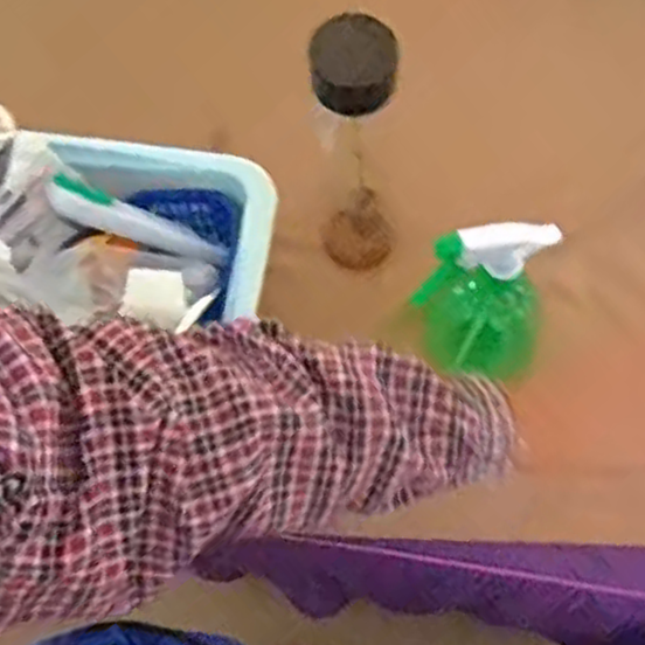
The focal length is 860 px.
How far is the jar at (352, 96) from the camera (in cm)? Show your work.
Endpoints: (355, 11), (355, 273)
Actual size: about 19.1 cm
Size in pixels = 273 - 11 = 262 px
Distance = focal length * actual size / size in pixels = 860 * 19.1 / 262 = 62.7 cm
